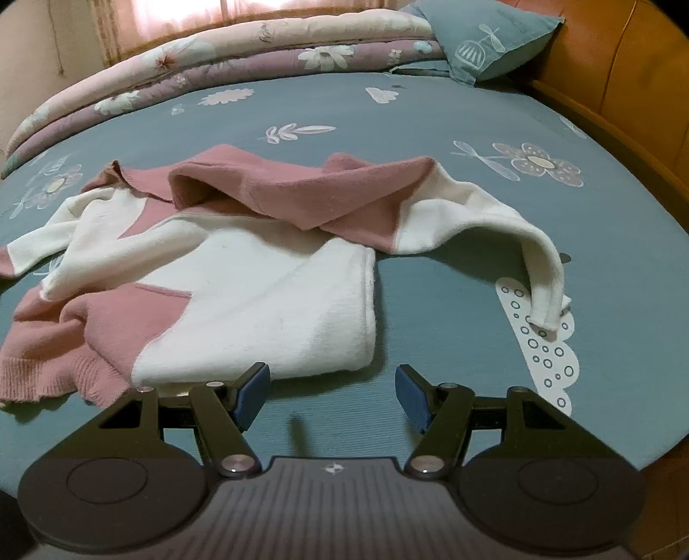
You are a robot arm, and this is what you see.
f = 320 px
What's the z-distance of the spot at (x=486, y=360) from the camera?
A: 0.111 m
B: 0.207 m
B
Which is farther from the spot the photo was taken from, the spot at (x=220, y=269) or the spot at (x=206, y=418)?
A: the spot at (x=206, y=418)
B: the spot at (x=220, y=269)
B
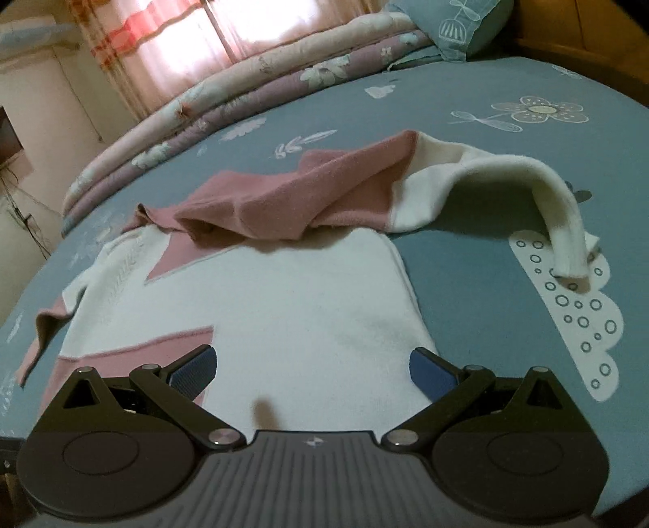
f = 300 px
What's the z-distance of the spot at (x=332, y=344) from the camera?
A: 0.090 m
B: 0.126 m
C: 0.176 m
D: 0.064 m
C
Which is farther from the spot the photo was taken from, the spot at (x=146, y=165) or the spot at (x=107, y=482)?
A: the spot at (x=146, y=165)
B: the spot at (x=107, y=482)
A
